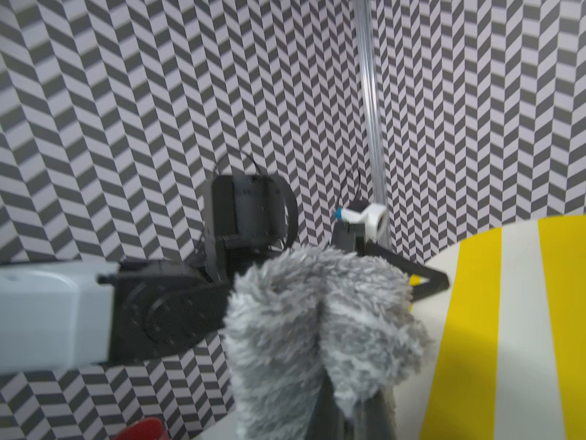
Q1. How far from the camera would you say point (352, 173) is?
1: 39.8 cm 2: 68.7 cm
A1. 2

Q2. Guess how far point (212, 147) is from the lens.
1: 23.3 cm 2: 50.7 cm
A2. 2

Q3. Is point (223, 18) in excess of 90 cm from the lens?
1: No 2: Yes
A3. 1

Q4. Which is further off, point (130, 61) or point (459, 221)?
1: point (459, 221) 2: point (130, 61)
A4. 1

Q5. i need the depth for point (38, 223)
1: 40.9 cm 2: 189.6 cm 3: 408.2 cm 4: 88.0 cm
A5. 1

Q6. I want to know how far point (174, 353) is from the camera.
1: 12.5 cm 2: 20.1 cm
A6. 2

